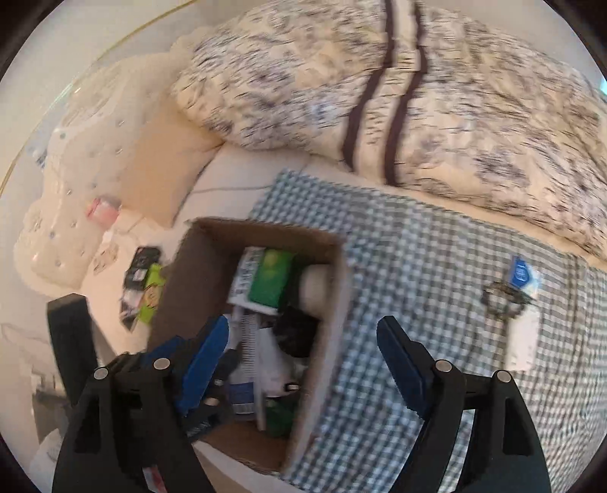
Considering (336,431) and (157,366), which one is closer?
(157,366)

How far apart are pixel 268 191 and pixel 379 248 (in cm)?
19.6

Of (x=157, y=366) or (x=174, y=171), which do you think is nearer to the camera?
(x=157, y=366)

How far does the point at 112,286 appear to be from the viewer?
38.6 cm

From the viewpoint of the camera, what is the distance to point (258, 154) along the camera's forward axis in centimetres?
40.0

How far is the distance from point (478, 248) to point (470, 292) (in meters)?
0.065

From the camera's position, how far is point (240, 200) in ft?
1.261

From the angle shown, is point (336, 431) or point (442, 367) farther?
point (336, 431)

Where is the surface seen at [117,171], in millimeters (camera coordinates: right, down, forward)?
(-442, -196, 404)

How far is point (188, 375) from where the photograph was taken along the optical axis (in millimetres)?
68

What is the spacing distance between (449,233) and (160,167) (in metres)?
0.566

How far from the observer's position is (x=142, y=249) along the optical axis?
0.392 metres

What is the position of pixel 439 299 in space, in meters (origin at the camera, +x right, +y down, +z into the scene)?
(0.171, 0.056, 0.252)

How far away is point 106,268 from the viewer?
1.359 feet

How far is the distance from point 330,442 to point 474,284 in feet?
0.882

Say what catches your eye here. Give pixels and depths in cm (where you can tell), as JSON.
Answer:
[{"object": "dark bead bracelet", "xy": [503, 300]}, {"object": "blue-and-white packet", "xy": [524, 275]}, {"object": "checked cloth", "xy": [417, 266], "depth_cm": 27.3}]

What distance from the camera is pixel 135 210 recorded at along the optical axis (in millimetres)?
427

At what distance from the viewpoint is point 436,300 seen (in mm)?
253
